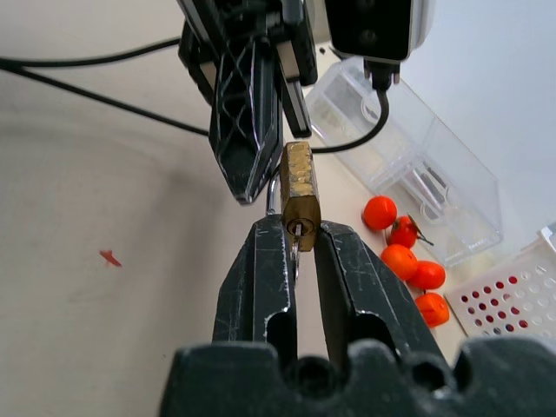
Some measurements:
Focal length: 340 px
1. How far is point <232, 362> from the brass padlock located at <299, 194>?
5 centimeters
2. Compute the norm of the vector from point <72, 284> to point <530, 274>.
43 centimeters
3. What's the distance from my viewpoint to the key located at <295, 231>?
10 centimeters
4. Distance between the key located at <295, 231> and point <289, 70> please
9 centimeters
